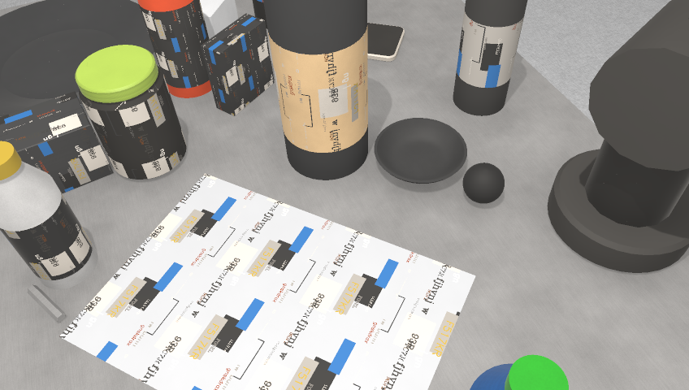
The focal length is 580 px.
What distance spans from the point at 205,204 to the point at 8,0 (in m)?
2.38

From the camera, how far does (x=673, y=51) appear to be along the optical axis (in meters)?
0.37

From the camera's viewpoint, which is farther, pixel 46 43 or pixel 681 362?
pixel 46 43

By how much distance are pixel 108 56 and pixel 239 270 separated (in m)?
0.24

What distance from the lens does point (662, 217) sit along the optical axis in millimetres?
503

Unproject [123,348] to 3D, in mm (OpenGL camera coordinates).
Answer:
(-184, -128, -486)

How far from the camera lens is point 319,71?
50.0cm

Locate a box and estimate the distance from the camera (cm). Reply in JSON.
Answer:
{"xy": [239, 63], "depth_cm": 64.3}

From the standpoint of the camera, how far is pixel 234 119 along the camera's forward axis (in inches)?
26.44

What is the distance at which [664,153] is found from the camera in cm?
42.1

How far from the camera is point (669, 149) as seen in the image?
41.6 centimetres

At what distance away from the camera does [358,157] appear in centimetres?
60.1

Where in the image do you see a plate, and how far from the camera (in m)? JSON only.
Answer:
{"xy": [59, 45], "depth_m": 0.775}

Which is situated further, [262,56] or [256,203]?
[262,56]

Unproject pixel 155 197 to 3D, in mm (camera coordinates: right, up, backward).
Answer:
(-193, -2, -597)

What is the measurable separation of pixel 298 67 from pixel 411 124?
177 mm

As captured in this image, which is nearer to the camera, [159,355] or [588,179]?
[159,355]

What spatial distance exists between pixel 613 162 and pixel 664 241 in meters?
0.09

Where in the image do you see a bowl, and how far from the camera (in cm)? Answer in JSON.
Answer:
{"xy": [420, 150], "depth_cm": 62.2}

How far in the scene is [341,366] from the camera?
18.48 inches
